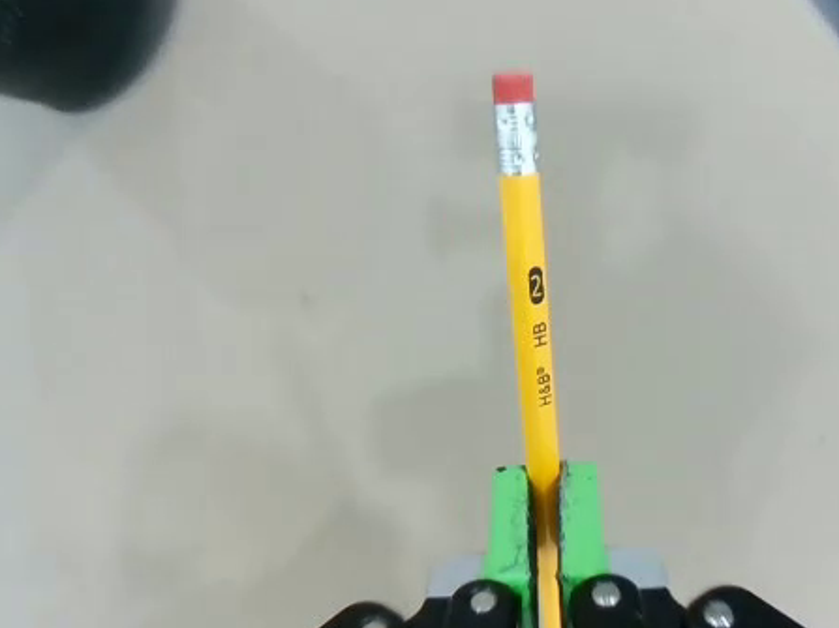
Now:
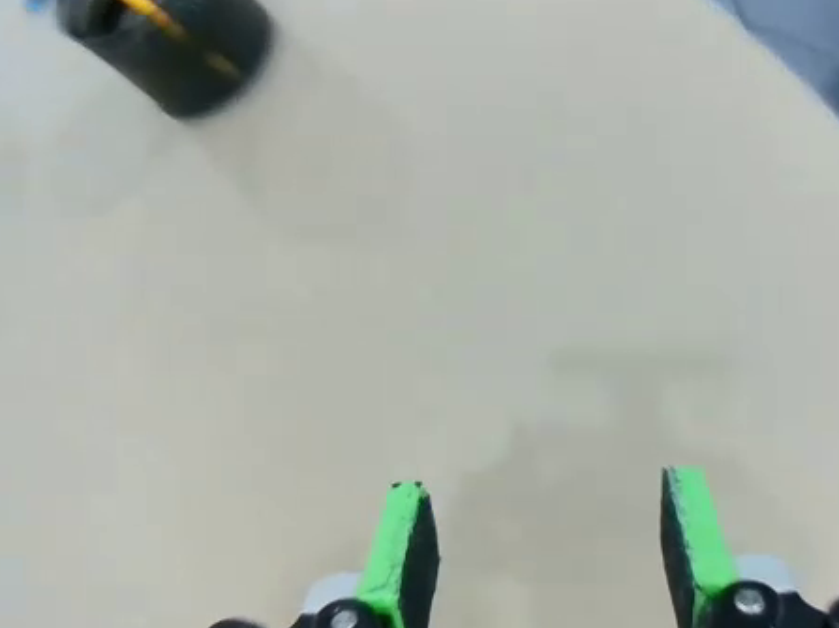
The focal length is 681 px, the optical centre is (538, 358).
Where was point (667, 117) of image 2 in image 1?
[695, 134]
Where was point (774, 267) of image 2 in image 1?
[804, 348]
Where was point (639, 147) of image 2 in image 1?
[652, 177]
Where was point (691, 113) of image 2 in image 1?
[728, 130]
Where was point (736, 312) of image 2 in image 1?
[750, 404]
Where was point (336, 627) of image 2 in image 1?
on the gripper
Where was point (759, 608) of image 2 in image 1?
on the gripper
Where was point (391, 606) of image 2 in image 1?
on the gripper
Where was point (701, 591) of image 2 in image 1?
on the gripper
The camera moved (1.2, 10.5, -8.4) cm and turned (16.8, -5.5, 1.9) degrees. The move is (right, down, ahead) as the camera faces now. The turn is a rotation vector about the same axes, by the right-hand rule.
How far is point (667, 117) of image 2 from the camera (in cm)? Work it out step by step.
In image 1: (695, 134)
Lens distortion: too large to triangulate
Depth by eye ≈ 31.5 cm
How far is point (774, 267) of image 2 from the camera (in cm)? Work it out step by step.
In image 1: (804, 348)
Lens distortion: too large to triangulate
Depth by eye ≈ 30.8 cm
